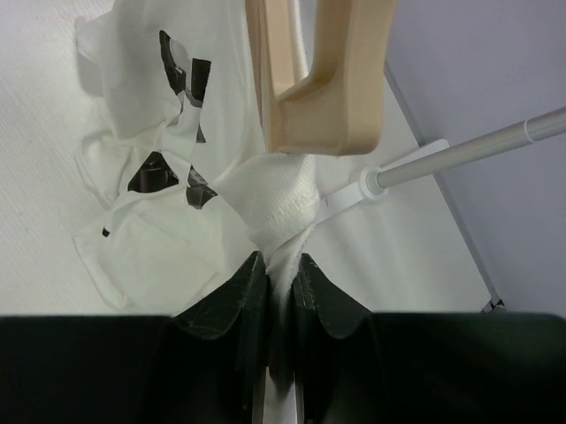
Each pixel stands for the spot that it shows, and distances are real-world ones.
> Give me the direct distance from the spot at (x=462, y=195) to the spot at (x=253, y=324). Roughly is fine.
66 centimetres
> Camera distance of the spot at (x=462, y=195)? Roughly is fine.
64 centimetres
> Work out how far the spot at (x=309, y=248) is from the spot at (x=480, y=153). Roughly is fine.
24 centimetres
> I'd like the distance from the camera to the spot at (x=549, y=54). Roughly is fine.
43 centimetres
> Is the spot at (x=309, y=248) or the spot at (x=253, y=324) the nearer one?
the spot at (x=253, y=324)
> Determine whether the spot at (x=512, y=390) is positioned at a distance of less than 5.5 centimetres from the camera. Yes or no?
yes
